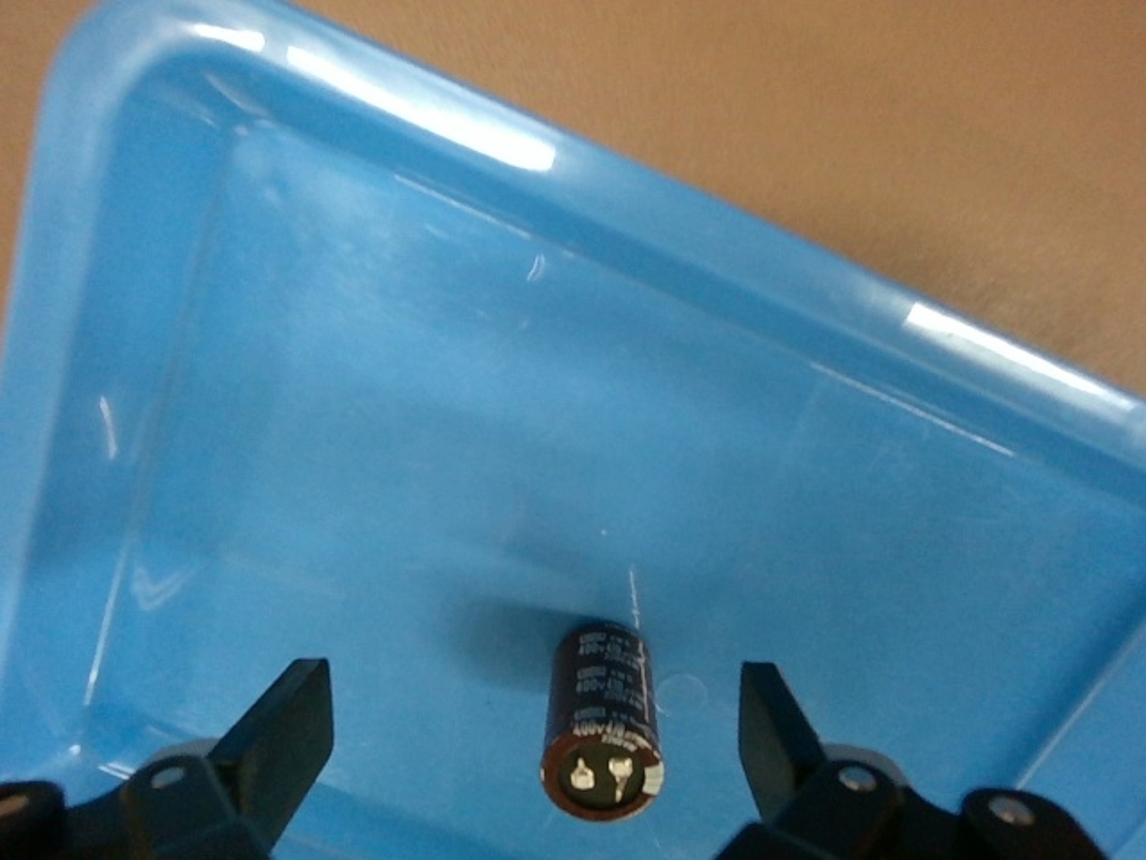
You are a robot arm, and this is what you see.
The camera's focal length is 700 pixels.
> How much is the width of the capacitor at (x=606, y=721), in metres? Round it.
0.03 m.
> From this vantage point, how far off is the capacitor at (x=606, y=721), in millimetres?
167 mm.
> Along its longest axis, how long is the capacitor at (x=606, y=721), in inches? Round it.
2 in.
